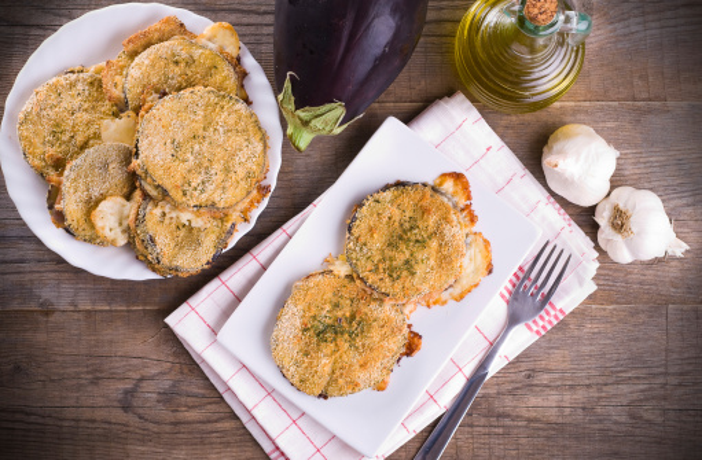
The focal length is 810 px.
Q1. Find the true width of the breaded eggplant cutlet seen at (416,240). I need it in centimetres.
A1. 8

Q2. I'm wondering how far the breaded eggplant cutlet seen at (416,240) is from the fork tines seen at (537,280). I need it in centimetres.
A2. 10

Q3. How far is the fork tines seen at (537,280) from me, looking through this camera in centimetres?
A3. 58

